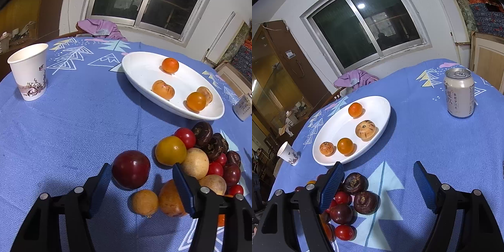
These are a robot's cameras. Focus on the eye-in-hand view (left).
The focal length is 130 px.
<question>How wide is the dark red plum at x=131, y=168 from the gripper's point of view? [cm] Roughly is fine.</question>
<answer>Roughly 4cm.</answer>
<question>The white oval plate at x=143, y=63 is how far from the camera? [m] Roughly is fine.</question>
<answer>Roughly 0.29m.</answer>
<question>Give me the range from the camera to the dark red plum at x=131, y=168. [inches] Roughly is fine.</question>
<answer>Roughly 4in.</answer>
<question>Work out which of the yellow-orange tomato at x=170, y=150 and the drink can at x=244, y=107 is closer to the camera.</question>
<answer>The yellow-orange tomato.</answer>
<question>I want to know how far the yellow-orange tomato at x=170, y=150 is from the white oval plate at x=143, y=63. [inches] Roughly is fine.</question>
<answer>Roughly 10in.</answer>
